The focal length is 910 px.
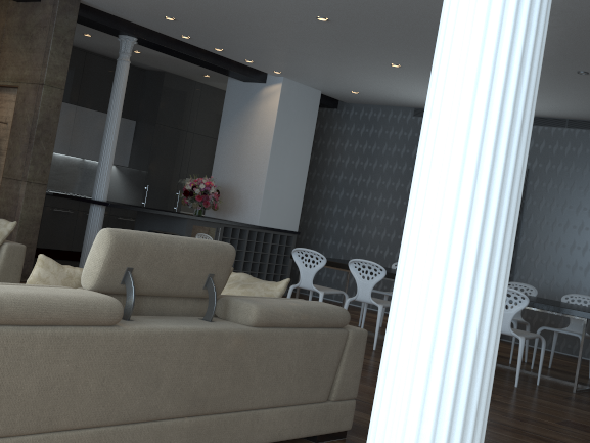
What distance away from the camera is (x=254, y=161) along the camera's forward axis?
40.9ft

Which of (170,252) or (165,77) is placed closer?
(170,252)

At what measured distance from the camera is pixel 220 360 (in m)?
3.91

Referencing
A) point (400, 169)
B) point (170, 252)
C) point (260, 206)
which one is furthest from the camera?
point (400, 169)

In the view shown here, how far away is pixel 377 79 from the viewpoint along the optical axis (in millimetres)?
11245

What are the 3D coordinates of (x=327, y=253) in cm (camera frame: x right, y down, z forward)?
(49, 48, 1379)

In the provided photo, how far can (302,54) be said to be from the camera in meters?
10.4

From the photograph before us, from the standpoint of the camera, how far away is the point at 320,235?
1390 cm

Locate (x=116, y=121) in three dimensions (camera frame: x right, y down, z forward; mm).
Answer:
(-2098, -1175, 10566)

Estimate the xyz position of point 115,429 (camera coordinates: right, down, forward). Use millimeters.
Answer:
(-684, 788, 3467)

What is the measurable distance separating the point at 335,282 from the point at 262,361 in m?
9.54

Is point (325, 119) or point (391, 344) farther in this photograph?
point (325, 119)

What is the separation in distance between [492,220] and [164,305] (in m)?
2.76

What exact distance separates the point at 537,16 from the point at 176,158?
12916 mm

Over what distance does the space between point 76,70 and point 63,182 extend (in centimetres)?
171

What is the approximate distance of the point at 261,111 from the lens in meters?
12.5

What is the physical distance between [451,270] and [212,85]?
1334cm

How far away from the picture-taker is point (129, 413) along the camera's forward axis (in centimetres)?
351

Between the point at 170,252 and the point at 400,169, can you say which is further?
the point at 400,169

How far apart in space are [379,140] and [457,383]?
12.2 metres

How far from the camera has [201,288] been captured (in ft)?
13.3

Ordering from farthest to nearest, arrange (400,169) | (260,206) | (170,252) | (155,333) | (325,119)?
(325,119) → (400,169) → (260,206) → (170,252) → (155,333)

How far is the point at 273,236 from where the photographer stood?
1288 centimetres
